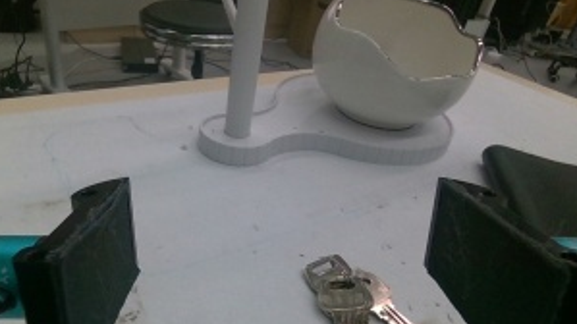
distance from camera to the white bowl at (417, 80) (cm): 31.0
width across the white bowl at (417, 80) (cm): 12.4
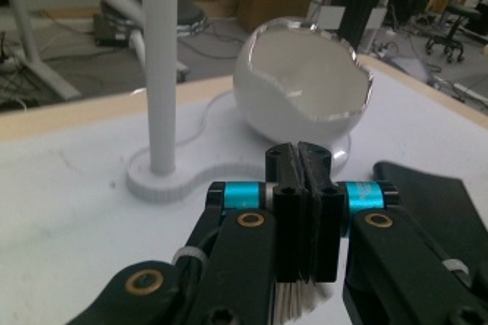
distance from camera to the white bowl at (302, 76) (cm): 36.5
